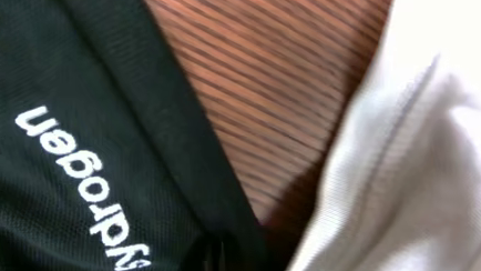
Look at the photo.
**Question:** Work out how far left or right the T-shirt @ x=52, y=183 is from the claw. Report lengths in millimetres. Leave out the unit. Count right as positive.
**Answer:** -38

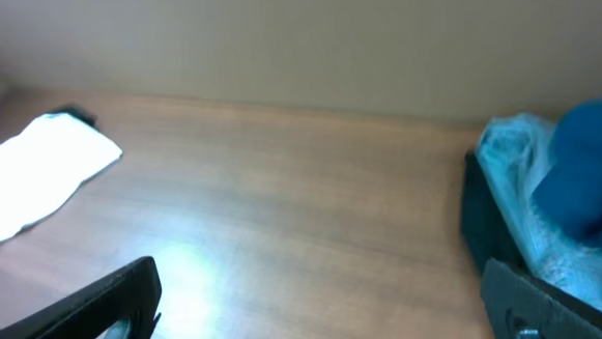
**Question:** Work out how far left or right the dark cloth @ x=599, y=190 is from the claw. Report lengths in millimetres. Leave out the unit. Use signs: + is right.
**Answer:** 249

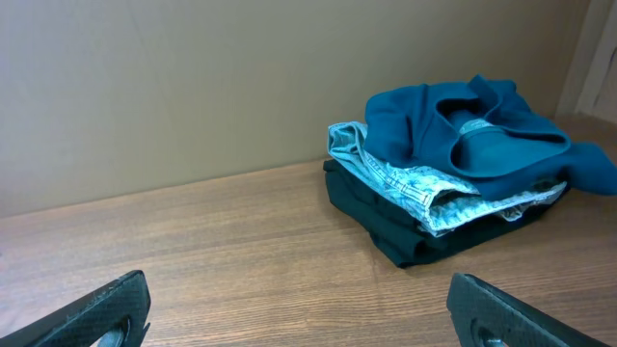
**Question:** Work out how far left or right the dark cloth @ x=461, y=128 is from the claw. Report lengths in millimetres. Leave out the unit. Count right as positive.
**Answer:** 174

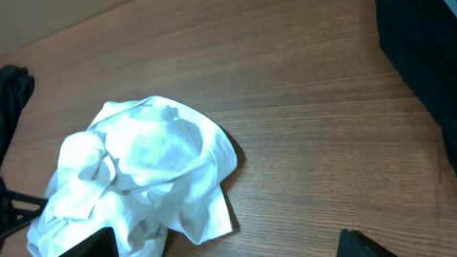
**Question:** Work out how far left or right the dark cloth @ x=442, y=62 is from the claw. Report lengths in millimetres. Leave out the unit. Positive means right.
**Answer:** 159

